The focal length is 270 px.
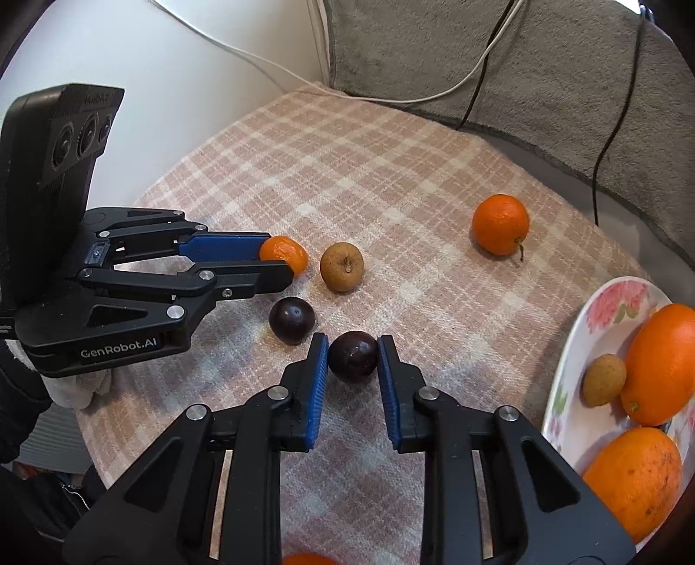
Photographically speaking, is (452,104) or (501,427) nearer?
(501,427)

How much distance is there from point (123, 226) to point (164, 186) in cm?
16.2

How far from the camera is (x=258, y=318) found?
152mm

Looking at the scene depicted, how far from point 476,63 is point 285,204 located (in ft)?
0.704

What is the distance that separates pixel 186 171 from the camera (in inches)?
9.70

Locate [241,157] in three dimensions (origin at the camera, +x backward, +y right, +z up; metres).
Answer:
(-0.241, -0.111, 0.120)

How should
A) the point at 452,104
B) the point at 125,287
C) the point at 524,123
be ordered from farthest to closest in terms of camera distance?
the point at 452,104, the point at 524,123, the point at 125,287

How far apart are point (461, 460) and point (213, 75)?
1.231 ft

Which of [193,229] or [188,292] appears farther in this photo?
[193,229]

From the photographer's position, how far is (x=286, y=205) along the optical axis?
0.194 meters

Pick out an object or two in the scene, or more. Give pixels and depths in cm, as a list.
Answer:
- checked blanket (391, 174): 19.7 cm

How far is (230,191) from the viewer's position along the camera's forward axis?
0.212 metres

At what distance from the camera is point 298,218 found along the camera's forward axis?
0.609 feet

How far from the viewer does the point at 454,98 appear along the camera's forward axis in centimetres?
21.3

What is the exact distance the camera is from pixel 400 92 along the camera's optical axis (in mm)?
258

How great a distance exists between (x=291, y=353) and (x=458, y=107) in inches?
10.47

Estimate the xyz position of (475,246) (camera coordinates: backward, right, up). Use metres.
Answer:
(-0.158, 0.081, 0.018)

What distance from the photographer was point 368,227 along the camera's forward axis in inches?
6.87
